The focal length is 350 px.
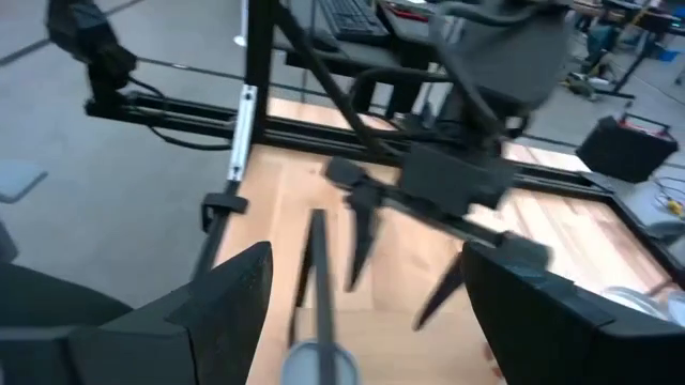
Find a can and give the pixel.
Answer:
(319, 363)

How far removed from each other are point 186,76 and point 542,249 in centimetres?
267.6

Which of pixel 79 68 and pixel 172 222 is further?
pixel 79 68

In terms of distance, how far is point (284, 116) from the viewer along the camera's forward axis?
69.2 centimetres

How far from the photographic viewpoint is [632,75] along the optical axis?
419.4 cm

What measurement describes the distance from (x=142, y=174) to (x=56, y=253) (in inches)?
19.66

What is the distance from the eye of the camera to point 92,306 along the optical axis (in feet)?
1.74

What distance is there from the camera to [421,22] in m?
0.93

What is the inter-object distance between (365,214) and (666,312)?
0.29m

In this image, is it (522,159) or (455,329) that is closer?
(455,329)

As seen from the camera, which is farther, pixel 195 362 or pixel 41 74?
pixel 41 74

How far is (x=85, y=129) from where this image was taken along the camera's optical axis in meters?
1.79

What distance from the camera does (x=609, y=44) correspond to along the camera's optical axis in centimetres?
399.3

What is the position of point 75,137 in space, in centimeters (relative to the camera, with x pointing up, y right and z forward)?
(28.8, -133.1, 173.2)

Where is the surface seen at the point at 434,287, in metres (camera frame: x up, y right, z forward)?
(-0.122, 0.124, 0.456)

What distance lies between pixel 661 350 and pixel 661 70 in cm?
699.2

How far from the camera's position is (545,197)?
0.69 meters

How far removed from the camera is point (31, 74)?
2065 mm
